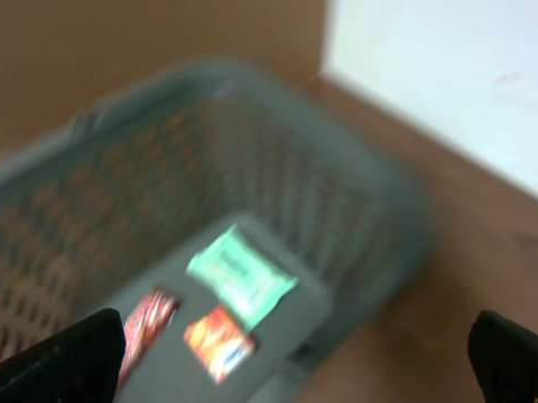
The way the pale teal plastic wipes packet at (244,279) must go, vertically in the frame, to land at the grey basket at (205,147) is up.
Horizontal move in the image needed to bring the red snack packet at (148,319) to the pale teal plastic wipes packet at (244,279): right.
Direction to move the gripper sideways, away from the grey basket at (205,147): right.
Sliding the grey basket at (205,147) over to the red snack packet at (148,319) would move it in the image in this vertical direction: down.
